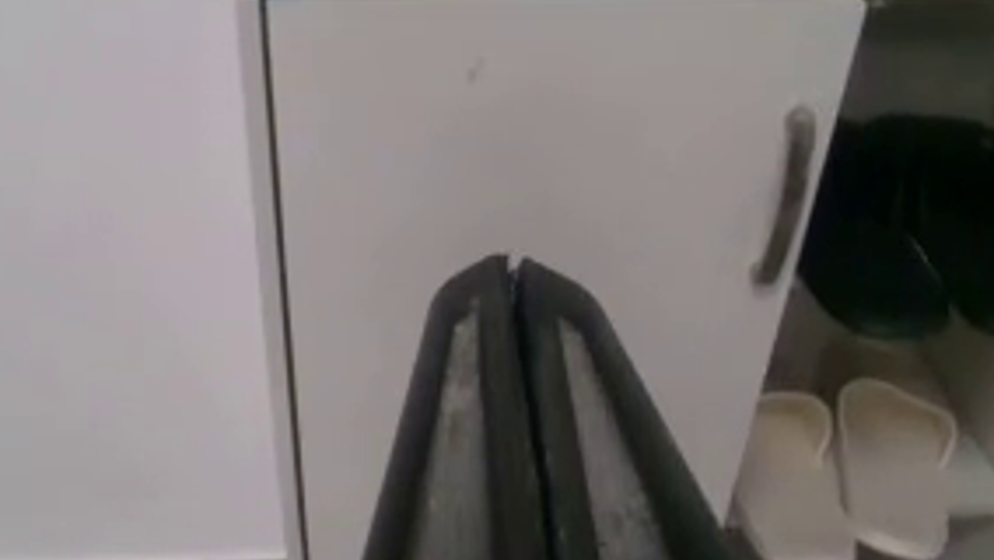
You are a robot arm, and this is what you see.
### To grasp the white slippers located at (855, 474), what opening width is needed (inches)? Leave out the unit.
2.9

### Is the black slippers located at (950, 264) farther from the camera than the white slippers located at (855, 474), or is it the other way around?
white slippers

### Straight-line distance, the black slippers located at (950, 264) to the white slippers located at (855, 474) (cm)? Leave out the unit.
18.9

